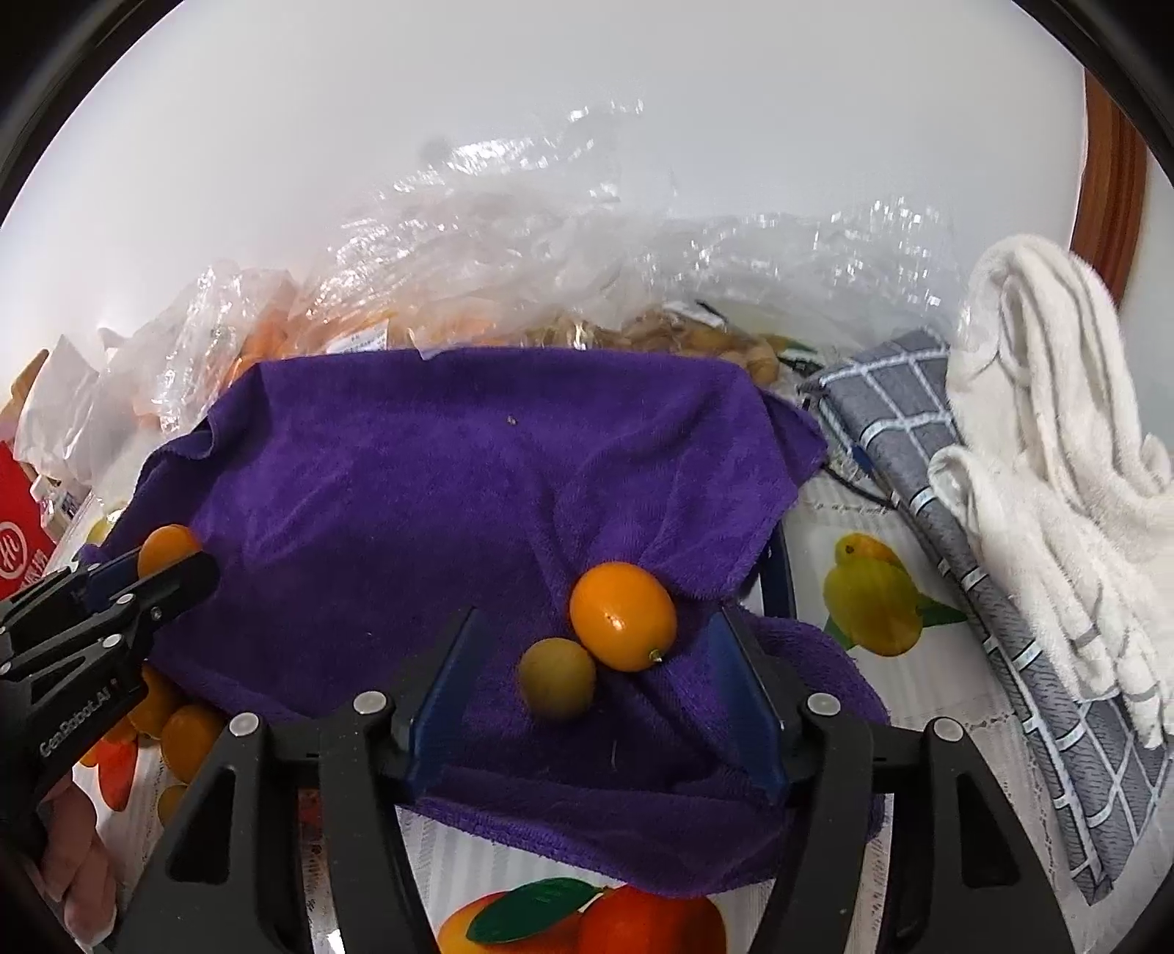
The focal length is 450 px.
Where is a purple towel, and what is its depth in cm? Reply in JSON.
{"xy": [360, 498], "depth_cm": 19.8}
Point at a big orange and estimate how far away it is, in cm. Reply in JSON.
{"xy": [621, 610], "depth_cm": 13.0}
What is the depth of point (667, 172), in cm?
19.7
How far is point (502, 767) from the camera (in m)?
0.118
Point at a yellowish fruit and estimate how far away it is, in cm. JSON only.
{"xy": [556, 671], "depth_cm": 12.3}
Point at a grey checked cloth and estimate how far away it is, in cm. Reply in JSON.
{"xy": [882, 402], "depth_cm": 19.7}
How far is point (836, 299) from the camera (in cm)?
20.2
